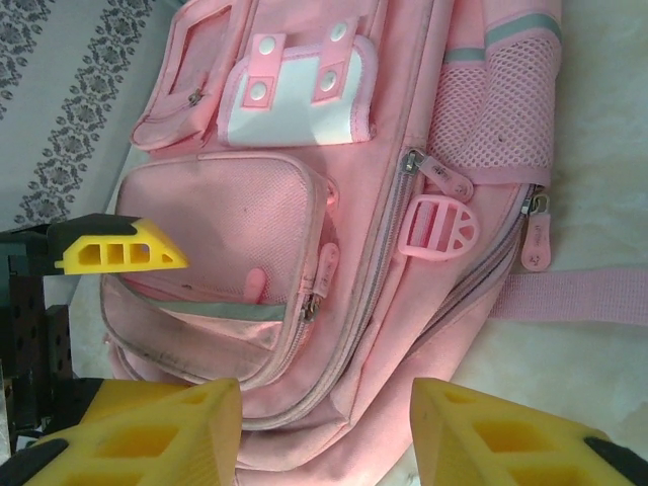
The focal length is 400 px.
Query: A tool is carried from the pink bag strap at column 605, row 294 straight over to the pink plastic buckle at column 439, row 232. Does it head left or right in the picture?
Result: left
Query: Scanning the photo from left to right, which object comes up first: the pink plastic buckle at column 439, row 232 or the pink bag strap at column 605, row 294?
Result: the pink plastic buckle
